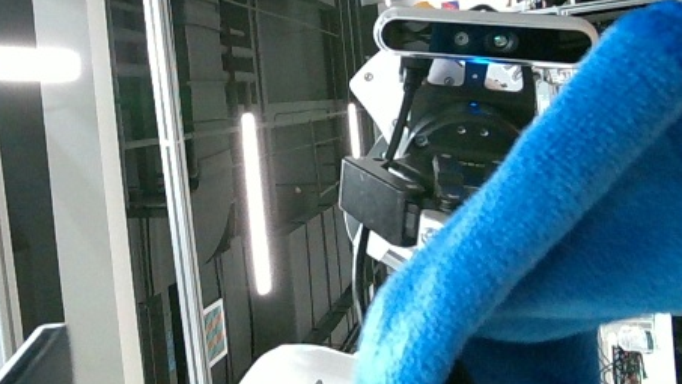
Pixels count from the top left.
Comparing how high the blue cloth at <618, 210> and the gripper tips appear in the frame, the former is higher.
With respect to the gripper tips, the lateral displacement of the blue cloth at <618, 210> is 73 mm right.
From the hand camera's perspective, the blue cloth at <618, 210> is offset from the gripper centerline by 49 mm up.
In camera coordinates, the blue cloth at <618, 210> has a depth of 108 mm.
